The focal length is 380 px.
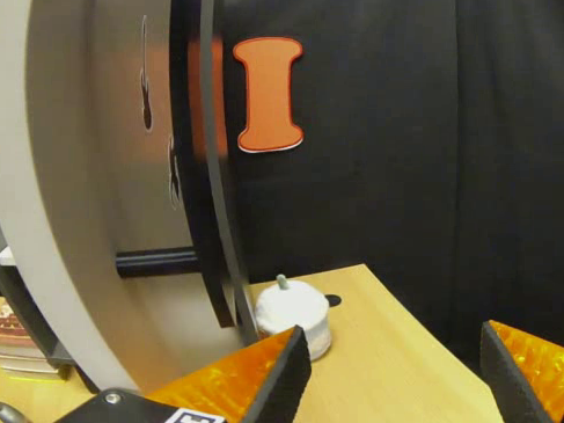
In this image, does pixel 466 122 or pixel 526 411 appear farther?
pixel 466 122

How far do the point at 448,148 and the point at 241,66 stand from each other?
599 millimetres

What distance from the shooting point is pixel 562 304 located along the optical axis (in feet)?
2.068

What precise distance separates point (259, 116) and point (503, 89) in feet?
1.937

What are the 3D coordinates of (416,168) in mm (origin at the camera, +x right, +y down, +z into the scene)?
(351, -125, 899)

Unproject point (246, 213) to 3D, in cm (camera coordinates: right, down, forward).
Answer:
(-8.5, 0.7, 84.9)

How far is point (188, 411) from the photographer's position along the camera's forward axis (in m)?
0.087

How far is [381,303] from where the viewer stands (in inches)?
29.27

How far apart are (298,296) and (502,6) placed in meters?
0.889

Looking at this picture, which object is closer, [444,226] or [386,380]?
[386,380]

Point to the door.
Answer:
[50,119]

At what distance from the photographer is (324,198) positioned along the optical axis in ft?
2.900

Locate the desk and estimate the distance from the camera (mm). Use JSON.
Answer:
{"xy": [386, 421], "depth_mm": 446}

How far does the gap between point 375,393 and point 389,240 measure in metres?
0.538

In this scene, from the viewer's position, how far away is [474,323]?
37.50 inches

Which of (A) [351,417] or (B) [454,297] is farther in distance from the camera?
(B) [454,297]

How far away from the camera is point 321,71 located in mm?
782

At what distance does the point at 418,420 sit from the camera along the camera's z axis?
0.429 m

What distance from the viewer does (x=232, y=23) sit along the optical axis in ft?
2.318
